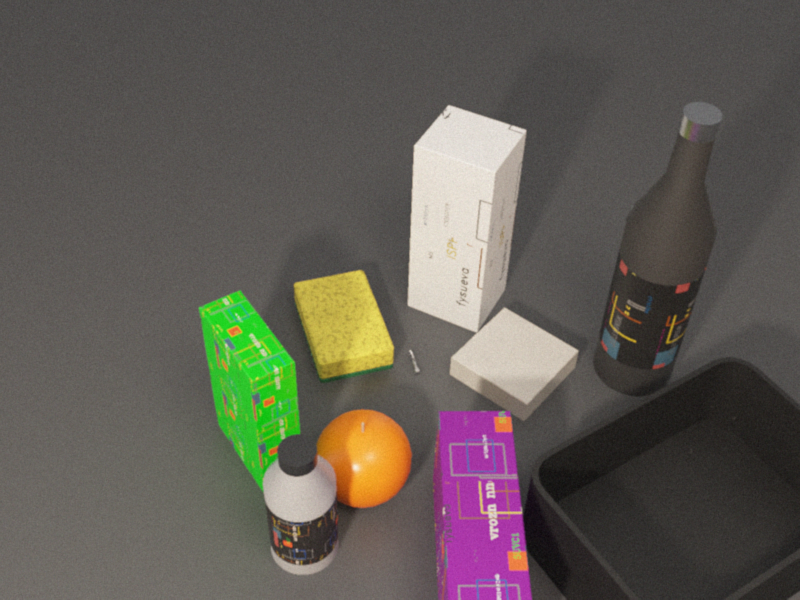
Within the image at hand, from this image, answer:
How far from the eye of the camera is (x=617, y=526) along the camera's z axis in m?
0.895

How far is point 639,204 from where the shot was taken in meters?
0.883

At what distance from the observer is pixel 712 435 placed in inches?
38.01

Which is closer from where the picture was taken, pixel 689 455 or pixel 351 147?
pixel 689 455

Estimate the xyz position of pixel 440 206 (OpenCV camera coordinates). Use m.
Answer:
(0.037, -0.086, 0.961)

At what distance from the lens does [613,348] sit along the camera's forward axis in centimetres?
97.2

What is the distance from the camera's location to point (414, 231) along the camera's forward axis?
39.35 inches

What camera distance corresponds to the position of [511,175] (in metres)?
0.956

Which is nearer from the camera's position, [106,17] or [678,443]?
[678,443]

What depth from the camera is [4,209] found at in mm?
1165

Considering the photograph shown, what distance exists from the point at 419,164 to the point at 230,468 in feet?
1.049

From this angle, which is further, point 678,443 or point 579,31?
point 579,31

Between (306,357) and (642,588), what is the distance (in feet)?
1.248

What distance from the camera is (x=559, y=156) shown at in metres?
1.254

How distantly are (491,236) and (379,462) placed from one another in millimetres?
244

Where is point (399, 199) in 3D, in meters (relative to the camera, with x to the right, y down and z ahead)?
(-0.001, -0.115, 1.192)

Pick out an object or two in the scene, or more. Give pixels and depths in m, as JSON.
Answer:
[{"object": "bottle", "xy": [660, 265], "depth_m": 0.878}, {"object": "box", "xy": [513, 363], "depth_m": 0.990}]

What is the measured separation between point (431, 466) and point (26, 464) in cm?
36.0
